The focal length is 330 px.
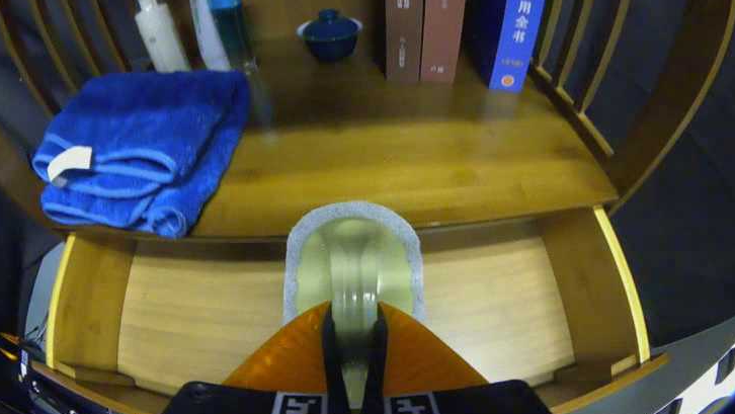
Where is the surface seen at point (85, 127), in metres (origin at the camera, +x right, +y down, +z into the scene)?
(-0.246, -0.072, 0.202)

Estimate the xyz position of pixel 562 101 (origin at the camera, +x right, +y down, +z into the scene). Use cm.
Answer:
(20.7, -12.1, 28.9)

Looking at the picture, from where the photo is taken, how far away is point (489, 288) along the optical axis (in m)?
0.303

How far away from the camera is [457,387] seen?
0.075m

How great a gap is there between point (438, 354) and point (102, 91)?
35.1cm

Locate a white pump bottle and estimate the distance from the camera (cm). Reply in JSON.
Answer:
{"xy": [156, 25], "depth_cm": 26.0}

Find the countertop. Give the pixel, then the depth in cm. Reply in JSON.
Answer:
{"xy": [402, 152], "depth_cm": 26.9}

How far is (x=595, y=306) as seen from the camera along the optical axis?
0.756 feet

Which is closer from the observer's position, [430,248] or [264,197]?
[264,197]

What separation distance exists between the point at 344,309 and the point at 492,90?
1.000ft

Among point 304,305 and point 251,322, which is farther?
point 251,322

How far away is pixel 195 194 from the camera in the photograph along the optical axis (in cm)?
22.3

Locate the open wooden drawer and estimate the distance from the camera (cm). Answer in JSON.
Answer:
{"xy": [189, 314], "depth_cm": 28.7}

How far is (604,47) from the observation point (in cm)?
19.7

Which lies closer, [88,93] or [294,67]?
[88,93]

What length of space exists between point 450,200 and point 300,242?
0.416ft

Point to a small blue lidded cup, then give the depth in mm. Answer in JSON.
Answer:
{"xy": [329, 36], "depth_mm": 311}

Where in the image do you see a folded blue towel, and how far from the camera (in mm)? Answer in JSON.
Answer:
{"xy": [139, 142], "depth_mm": 201}

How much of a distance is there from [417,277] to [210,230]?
16.0 cm

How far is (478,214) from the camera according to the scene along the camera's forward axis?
23.2cm

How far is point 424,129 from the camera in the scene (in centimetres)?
28.5

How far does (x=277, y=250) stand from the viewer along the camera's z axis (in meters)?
0.329
